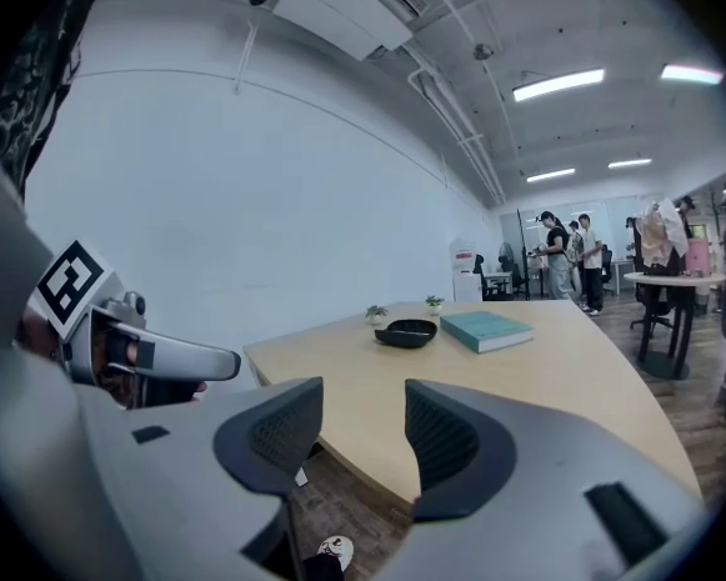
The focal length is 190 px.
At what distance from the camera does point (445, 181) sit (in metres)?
2.49

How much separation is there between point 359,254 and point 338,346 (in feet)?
2.40

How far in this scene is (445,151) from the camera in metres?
2.69

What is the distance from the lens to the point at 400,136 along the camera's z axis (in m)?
1.69

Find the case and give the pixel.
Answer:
(406,332)

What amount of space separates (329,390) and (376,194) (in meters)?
1.38

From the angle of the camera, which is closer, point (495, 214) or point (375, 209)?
point (375, 209)

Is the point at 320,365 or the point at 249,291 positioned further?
the point at 249,291

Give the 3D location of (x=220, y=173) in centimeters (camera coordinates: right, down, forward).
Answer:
(-62.9, -51.6, 62.9)

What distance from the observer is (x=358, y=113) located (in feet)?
4.09

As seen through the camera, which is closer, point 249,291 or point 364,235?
point 249,291

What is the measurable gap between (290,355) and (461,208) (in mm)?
3504

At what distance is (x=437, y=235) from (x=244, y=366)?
2.18m

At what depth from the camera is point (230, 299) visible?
26.53 inches

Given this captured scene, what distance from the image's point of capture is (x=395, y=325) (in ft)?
2.05

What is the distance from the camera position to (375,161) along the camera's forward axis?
1357mm

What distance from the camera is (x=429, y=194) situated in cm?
202.0

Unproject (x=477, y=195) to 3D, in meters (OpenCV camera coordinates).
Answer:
(2.971, -2.444, 4.106)
